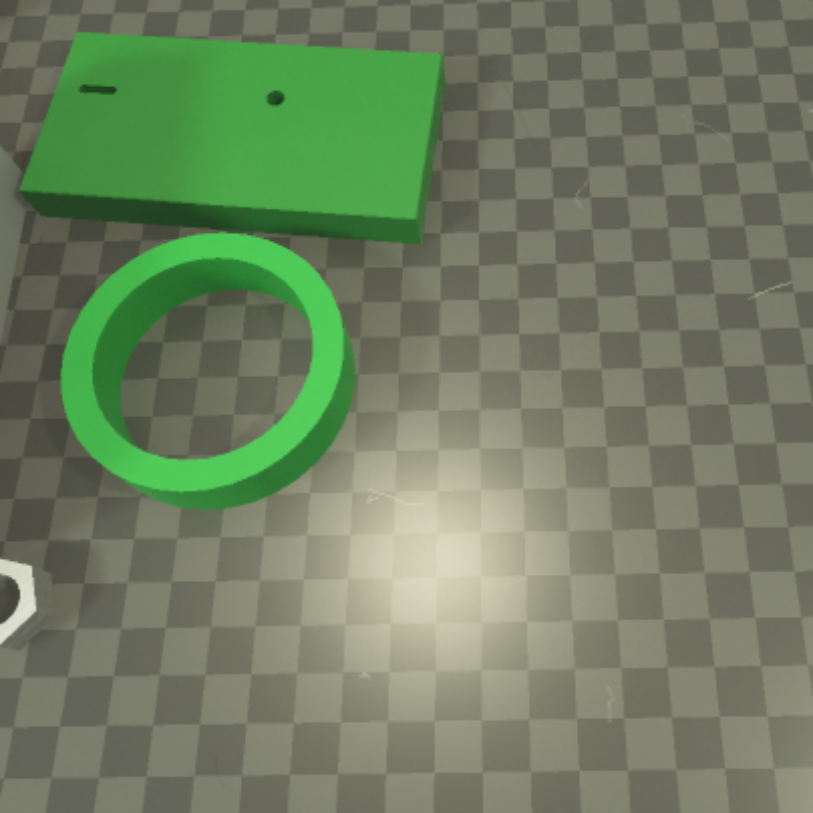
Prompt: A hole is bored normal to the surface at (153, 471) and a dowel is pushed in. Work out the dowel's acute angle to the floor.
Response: Approx. 90 deg.

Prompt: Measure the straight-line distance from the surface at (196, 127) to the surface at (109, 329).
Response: Approx. 3.6 in.

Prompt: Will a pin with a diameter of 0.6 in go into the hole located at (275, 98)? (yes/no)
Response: No.

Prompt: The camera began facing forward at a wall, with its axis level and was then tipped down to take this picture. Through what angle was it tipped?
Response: Approx. 68 deg.

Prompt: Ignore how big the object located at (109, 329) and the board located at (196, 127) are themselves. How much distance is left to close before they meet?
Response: Approx. 0.6 in.

